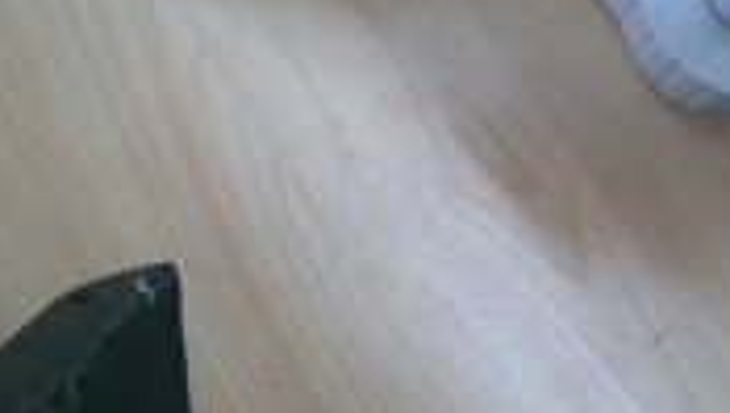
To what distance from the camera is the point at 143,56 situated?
234 mm

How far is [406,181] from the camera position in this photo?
231 mm

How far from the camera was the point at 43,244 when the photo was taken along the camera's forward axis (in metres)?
0.22

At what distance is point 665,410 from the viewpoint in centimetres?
22.2

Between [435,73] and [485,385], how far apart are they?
0.08 m

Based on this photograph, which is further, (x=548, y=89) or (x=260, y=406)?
(x=548, y=89)

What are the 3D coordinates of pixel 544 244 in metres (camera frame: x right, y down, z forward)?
(0.046, 0.010, 0.230)

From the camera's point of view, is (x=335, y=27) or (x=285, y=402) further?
(x=335, y=27)

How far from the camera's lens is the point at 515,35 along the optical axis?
24.1 cm

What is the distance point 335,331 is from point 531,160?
0.07 m

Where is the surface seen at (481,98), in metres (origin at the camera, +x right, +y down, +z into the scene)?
(0.031, -0.028, 0.237)

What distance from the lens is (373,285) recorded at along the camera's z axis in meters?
0.23

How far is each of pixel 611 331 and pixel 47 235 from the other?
0.457ft

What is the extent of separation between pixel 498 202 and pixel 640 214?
3.8 centimetres

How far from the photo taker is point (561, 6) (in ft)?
0.80

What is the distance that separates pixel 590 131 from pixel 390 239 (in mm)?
61

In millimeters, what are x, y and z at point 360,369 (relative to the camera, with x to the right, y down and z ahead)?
(0, 40, 221)

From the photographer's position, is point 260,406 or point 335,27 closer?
point 260,406

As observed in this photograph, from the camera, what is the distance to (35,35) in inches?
9.21

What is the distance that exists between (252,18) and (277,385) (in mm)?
93

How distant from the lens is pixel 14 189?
226 mm
